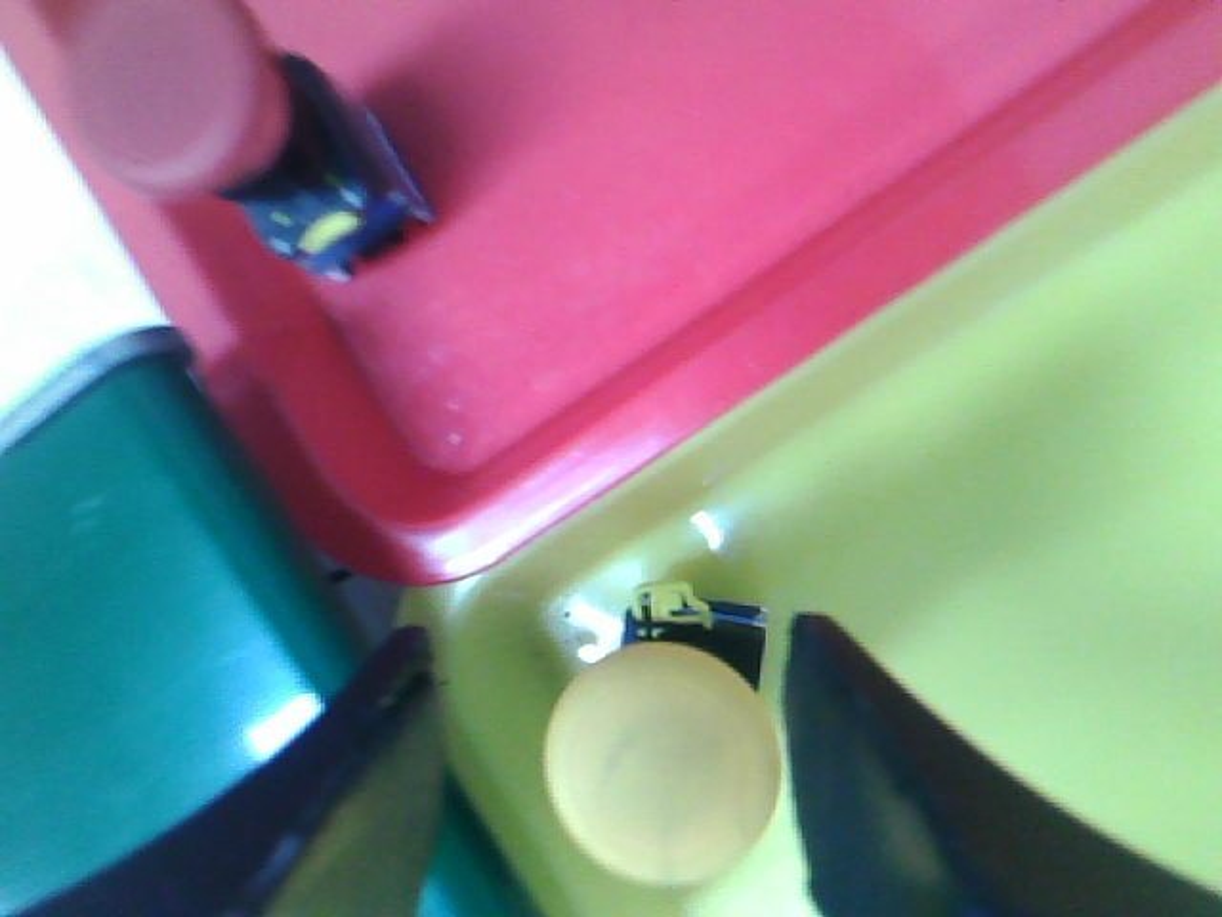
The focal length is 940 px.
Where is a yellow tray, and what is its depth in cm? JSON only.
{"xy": [993, 497], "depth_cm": 21.0}
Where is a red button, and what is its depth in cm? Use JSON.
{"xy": [163, 86], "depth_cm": 16.0}
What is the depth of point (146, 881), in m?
0.065
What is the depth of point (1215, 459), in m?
0.202
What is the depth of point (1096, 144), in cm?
17.7
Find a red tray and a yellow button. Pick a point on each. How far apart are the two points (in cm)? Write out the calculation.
Red tray: pixel (764, 211), depth ≈ 21.8 cm
Yellow button: pixel (661, 761), depth ≈ 15.0 cm
Offset across the image ≈ 10.7 cm
Depth offset = 21.8 - 15.0 = 6.8 cm
Distance = √(offset across the image² + depth offset²) = √(10.7² + 6.8²) = 12.7 cm
